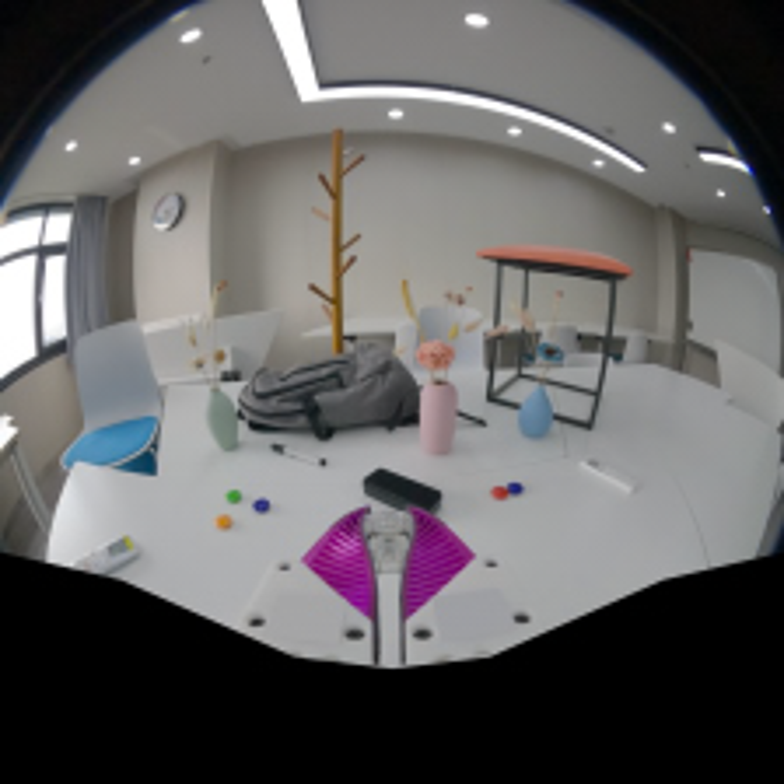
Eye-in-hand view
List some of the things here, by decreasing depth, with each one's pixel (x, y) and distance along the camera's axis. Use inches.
- blue and white chair: [435, 320]; 68.8 in
- round wall clock: [166, 211]; 67.4 in
- wooden coat rack: [334, 302]; 47.7 in
- gray backpack: [369, 383]; 28.7 in
- black metal frame stool: [526, 260]; 27.0 in
- blue vase: [537, 411]; 26.3 in
- green vase: [222, 428]; 24.0 in
- pink vase: [439, 404]; 23.8 in
- white remote control: [596, 467]; 20.7 in
- black case: [400, 491]; 18.7 in

